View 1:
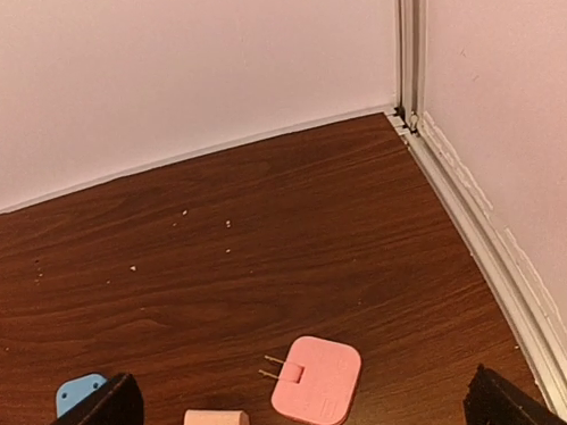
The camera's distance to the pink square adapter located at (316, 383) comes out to 26 cm.
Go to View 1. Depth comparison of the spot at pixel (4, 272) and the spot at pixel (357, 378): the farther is the spot at pixel (4, 272).
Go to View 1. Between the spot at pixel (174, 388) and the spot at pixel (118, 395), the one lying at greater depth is the spot at pixel (174, 388).
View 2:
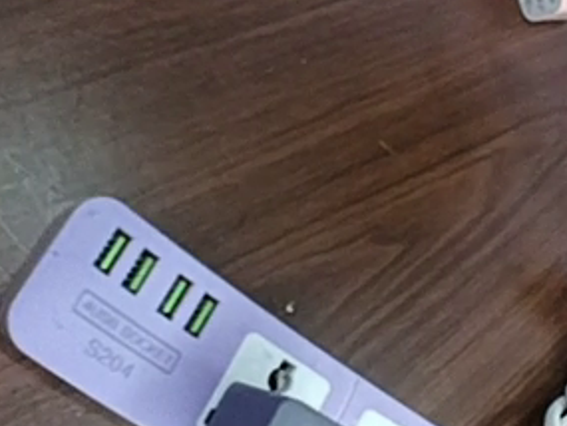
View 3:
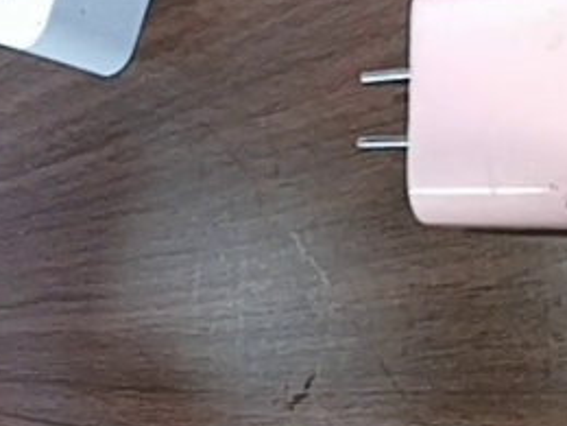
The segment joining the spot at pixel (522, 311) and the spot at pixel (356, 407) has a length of 4 cm.
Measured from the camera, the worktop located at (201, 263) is 18 cm away.
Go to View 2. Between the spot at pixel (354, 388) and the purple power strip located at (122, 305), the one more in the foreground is the purple power strip located at (122, 305).
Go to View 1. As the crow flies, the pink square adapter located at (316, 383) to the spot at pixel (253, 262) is 14 cm.
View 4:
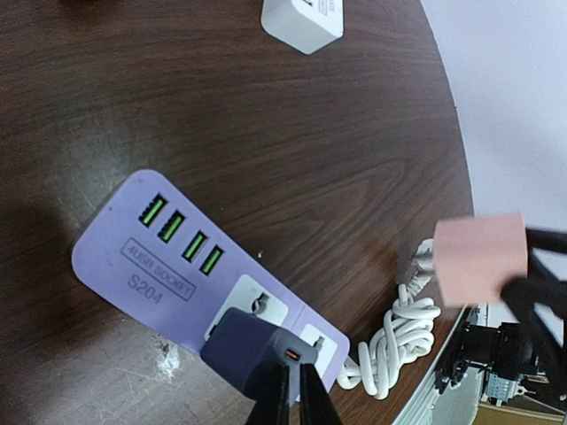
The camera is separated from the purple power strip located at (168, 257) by 10 cm.
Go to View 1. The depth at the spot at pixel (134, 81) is 43 cm.
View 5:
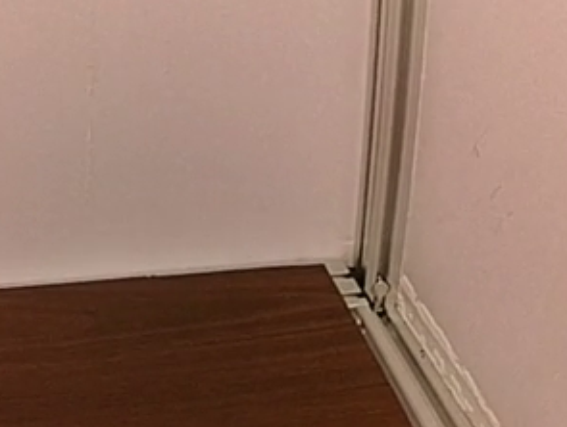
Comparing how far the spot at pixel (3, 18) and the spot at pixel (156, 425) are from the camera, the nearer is the spot at pixel (156, 425).
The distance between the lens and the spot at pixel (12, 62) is 41 cm.
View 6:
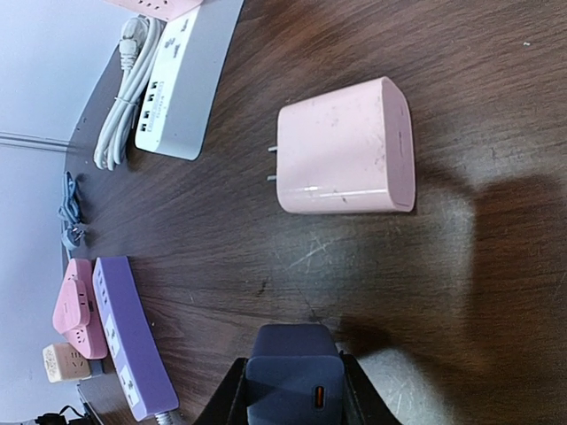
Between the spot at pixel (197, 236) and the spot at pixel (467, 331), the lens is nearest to the spot at pixel (467, 331).
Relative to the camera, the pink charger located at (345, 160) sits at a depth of 9 cm.
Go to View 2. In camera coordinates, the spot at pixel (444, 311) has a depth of 27 cm.
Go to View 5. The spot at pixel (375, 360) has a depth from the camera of 37 cm.
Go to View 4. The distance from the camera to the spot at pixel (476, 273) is 11 cm.
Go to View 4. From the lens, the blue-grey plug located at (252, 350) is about 9 cm away.
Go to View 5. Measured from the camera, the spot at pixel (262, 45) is 44 cm away.
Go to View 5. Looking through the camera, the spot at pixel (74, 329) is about 39 cm away.
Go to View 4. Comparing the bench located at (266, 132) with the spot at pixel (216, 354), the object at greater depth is the bench located at (266, 132).
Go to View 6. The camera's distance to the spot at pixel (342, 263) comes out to 12 cm.
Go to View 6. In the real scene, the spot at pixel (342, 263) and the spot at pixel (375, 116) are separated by 6 cm, point to point.
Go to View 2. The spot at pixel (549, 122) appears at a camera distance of 32 cm.
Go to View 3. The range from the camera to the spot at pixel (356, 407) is 15 cm.
